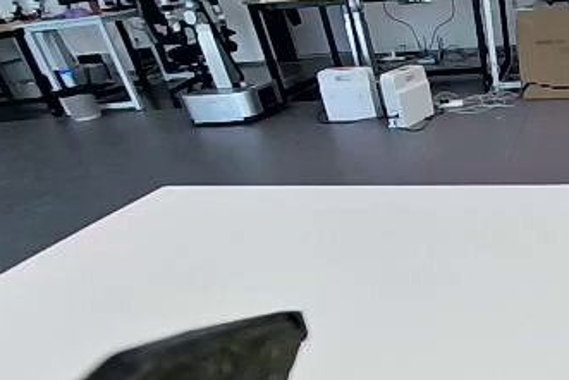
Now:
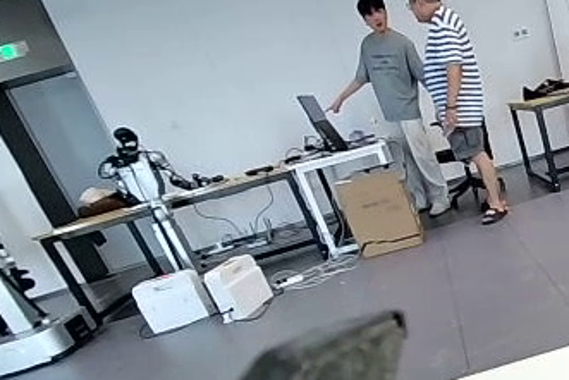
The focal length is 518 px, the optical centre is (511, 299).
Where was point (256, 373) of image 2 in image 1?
on the gripper
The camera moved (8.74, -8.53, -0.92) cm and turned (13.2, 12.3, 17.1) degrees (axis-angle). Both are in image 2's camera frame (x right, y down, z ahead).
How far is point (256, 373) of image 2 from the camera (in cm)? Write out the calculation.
Same point in image 1: it moves with the camera, so can't triangulate
Depth ≈ 6.7 cm
